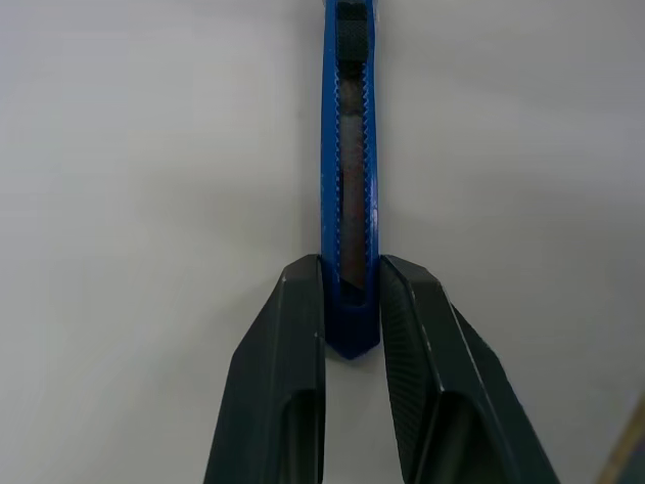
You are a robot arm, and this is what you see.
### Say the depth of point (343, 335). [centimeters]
about 9.2 centimeters

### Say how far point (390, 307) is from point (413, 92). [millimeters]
about 61 millimeters

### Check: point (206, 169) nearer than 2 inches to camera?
no

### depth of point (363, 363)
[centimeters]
about 9.5 centimeters

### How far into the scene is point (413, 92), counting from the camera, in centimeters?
about 10.8 centimeters

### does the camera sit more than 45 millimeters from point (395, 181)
yes

